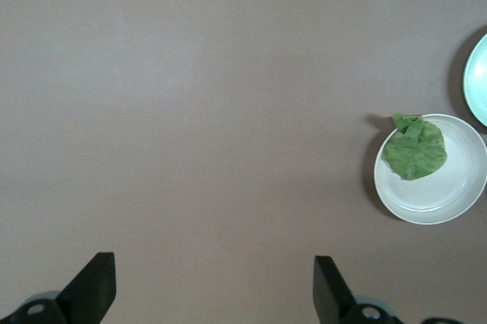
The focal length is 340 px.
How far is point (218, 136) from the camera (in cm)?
61.5
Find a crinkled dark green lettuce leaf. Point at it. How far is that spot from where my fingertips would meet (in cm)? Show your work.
Where the fingertips would meet: pixel (215, 272), depth ~ 16.4 cm
Crinkled dark green lettuce leaf: pixel (414, 151), depth ~ 59.4 cm
Ahead = object depth - fingertip depth = 59.4 - 16.4 = 43.0 cm
Right of the fingertips ~ 32.5 cm
Down from the fingertips ~ -5.0 cm
Distance = sqrt(ahead**2 + right**2 + down**2) = sqrt(43.0**2 + 32.5**2 + (-5.0)**2) = 54.1 cm
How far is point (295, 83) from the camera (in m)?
0.60
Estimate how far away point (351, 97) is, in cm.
59.6
